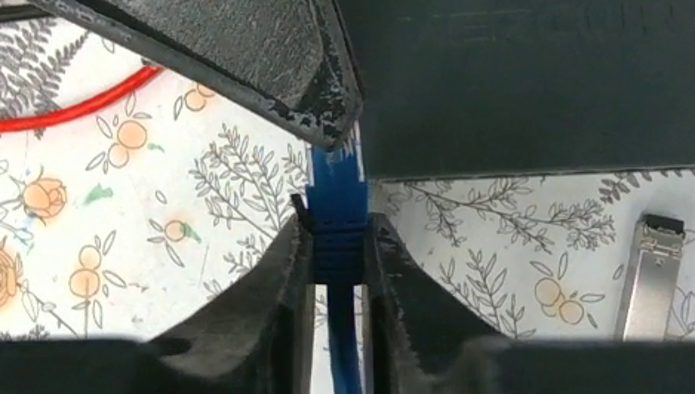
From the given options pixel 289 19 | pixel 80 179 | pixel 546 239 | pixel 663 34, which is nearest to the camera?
pixel 289 19

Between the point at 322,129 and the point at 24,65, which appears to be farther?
the point at 24,65

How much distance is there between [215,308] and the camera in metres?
0.093

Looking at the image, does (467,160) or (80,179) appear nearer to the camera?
(467,160)

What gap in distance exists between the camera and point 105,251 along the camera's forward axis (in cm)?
25.3

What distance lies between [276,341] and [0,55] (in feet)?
0.804

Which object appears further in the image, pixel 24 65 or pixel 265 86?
pixel 24 65

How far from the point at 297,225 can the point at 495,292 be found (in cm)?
12.2

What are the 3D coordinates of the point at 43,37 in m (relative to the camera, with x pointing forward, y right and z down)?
(0.264, -0.128, -0.067)

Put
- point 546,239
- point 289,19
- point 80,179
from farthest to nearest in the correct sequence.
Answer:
point 80,179 > point 546,239 > point 289,19

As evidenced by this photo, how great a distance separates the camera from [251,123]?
9.83 inches

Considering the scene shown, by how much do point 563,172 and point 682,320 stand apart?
67 mm

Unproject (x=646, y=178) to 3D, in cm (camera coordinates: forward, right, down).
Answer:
(23.0, 10.7, -0.7)

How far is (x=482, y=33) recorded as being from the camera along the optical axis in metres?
0.216

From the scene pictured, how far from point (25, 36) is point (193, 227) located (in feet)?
0.367

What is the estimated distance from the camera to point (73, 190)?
0.843 feet

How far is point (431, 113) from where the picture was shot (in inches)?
8.50

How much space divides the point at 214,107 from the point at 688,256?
0.183 meters

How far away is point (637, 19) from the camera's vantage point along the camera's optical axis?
8.24 inches

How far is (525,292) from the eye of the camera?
23.2 cm

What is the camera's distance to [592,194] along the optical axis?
0.761ft

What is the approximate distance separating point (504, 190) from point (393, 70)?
61 millimetres

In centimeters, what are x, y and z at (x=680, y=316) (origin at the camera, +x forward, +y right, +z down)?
(22.5, 11.5, 4.1)
